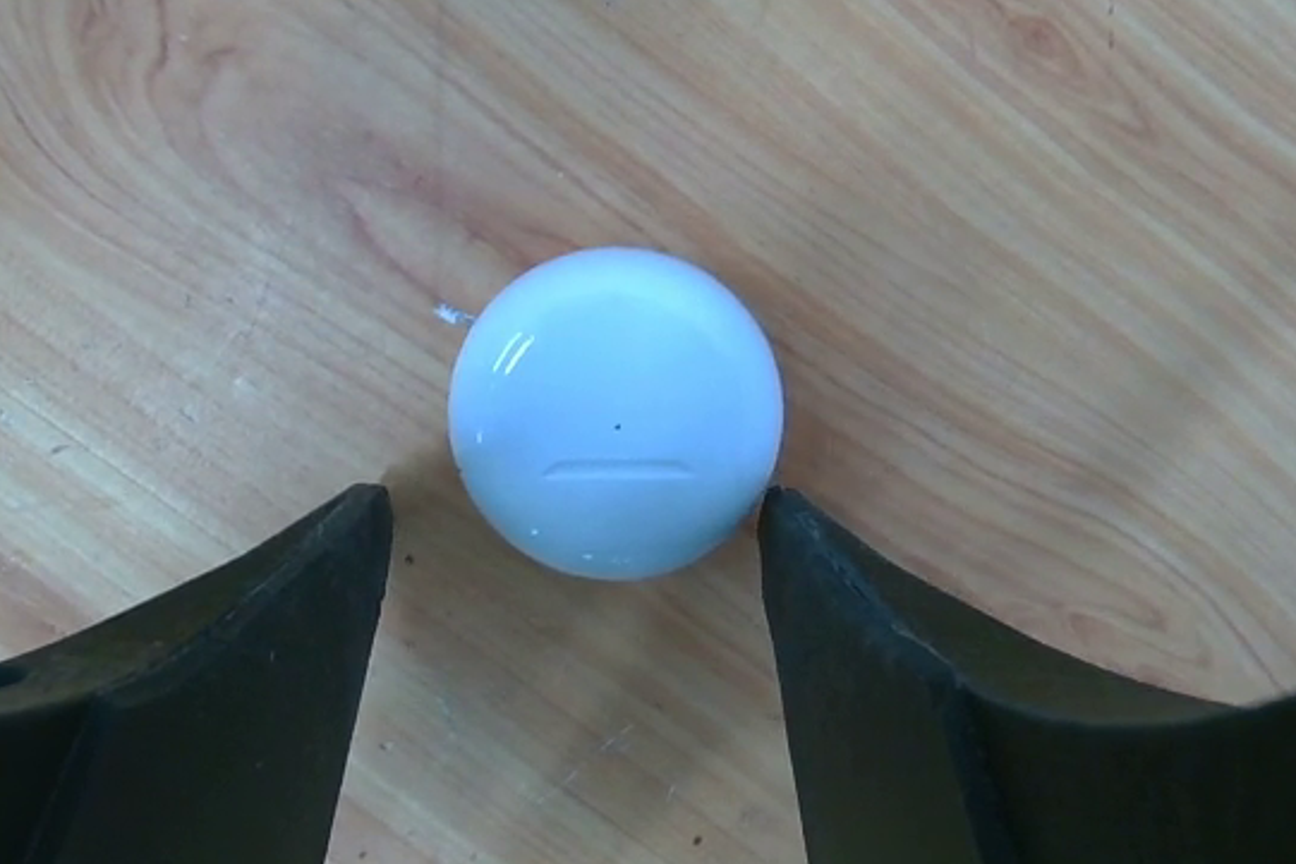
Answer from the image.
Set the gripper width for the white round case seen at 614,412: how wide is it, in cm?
about 4.8 centimeters
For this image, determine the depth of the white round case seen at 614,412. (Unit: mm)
about 131 millimeters
